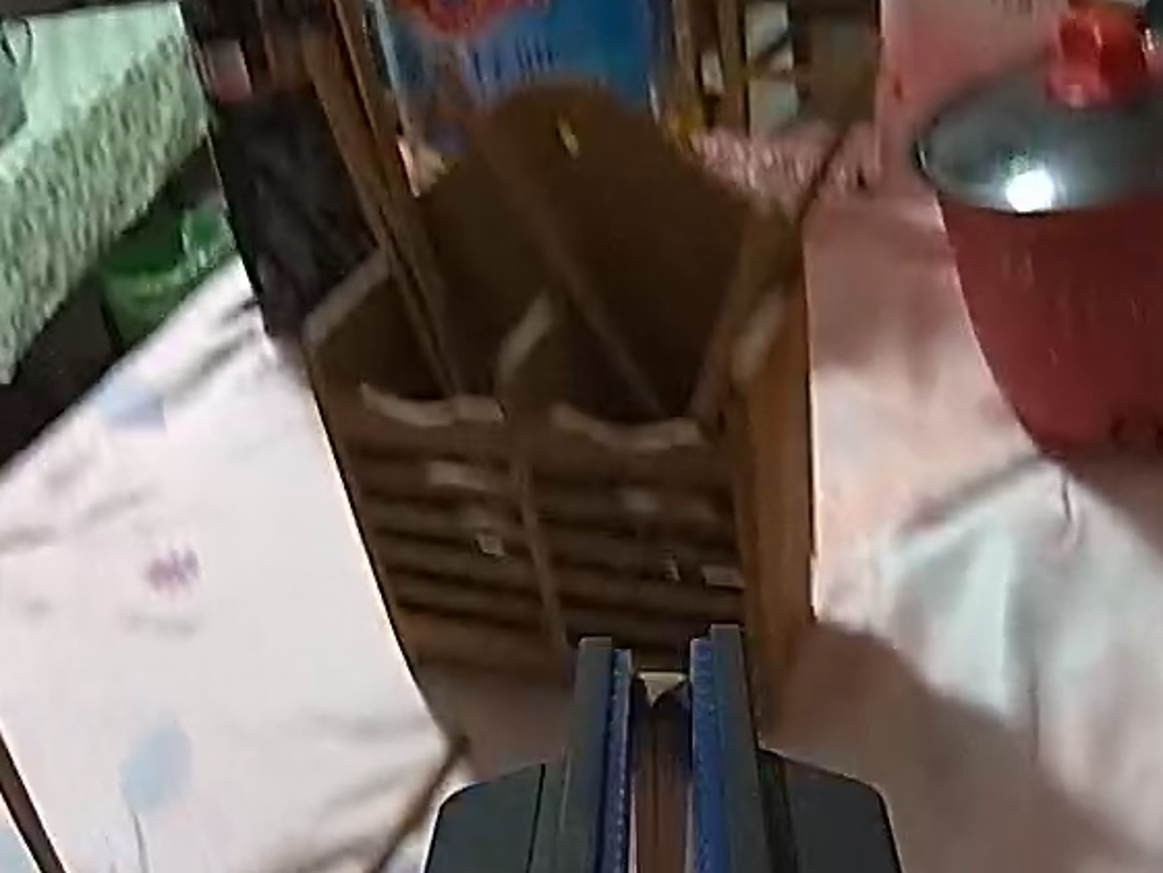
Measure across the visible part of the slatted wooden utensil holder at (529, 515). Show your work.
Actual size ≈ 19.0 cm
Edge pixels: (559, 86), (559, 668)
Apparent size = 668 - 86 = 582 px
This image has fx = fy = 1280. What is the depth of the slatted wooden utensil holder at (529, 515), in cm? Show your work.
Distance = focal length × actual size / apparent size = 1280 × 19.0 / 582 = 41.8 cm
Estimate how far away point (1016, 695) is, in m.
0.40
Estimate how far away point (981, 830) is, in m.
0.36
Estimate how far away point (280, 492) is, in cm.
54.6
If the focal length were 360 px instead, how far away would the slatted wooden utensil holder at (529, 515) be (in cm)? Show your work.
Distance = focal length × actual size / apparent size = 360 × 19.0 / 582 = 11.8 cm
